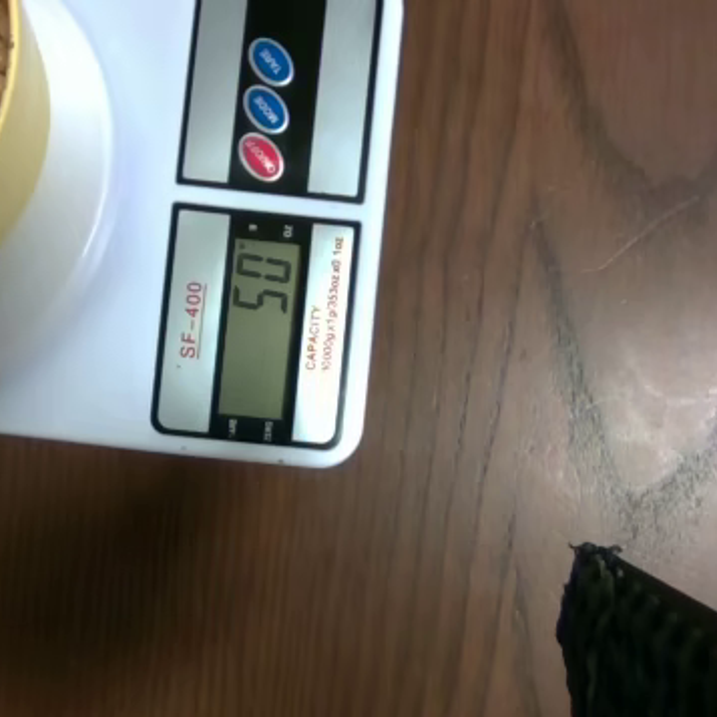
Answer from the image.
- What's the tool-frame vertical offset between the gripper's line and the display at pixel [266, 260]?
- up 0.013 m
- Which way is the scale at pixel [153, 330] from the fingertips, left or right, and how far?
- left 0.032 m
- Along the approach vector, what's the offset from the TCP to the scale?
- ~0.108 m
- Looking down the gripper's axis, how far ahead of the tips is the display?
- ~0.119 m
